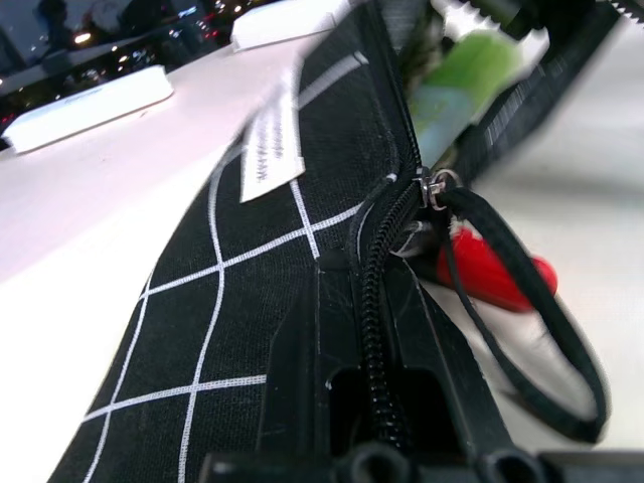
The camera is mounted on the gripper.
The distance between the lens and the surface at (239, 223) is 0.144 m.
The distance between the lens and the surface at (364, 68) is 0.133 m.
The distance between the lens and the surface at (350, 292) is 0.075 m.
